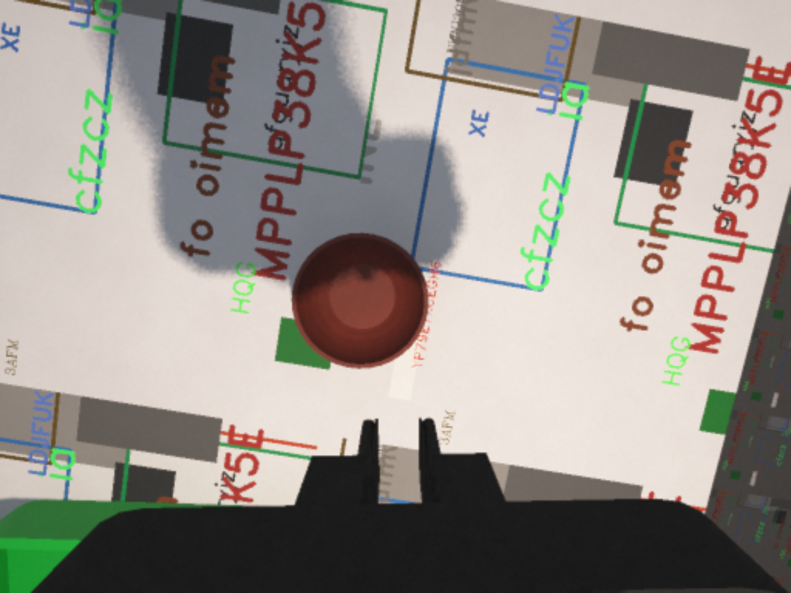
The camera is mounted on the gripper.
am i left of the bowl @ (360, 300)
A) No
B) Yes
A) No
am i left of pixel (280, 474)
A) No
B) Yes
A) No
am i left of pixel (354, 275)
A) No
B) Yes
A) No
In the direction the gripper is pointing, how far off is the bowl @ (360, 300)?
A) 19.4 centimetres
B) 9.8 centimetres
A) 19.4 centimetres
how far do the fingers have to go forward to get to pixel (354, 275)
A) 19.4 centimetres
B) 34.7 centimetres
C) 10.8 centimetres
A) 19.4 centimetres
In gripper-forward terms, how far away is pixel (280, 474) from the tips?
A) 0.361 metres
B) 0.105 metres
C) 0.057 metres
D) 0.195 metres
D) 0.195 metres
